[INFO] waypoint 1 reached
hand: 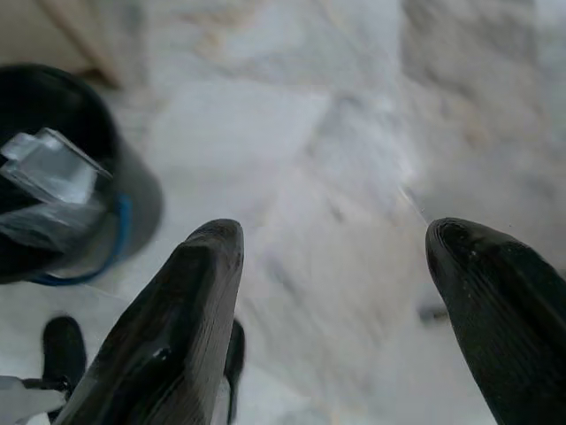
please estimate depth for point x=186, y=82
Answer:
about 82.3 centimeters
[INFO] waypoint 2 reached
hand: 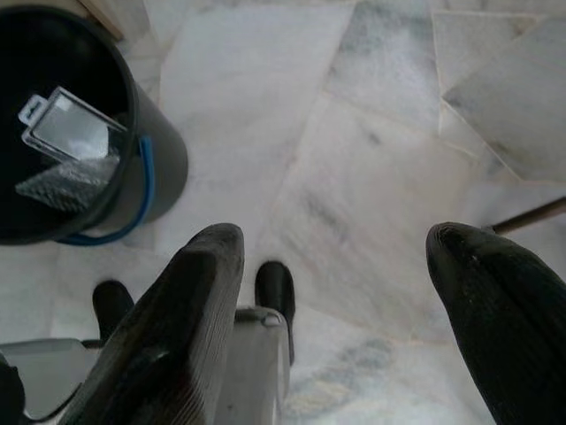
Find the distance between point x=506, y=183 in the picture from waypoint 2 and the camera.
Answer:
about 69.0 centimeters
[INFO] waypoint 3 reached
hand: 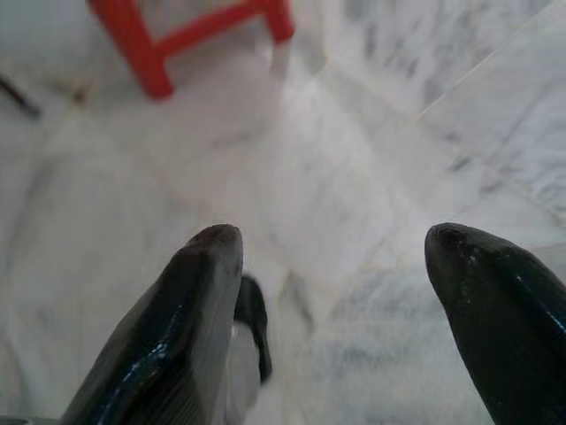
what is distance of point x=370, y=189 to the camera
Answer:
about 67.7 centimeters
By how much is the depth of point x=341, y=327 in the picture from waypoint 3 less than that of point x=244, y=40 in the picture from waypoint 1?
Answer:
19.4 centimeters
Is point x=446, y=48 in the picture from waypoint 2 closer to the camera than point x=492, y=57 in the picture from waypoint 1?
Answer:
yes
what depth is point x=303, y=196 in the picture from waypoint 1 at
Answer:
about 74.9 centimeters
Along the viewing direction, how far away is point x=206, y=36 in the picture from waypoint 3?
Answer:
about 76.3 centimeters
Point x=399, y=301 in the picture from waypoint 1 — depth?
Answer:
about 73.6 centimeters
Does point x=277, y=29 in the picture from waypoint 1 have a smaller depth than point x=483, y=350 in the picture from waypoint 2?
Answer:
no
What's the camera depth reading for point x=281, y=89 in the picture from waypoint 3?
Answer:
about 76.3 centimeters
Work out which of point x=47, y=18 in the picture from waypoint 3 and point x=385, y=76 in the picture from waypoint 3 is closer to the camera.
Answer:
point x=385, y=76 in the picture from waypoint 3
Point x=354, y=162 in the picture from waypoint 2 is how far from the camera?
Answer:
about 68.7 centimeters
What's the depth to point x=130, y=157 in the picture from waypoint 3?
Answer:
about 81.3 centimeters
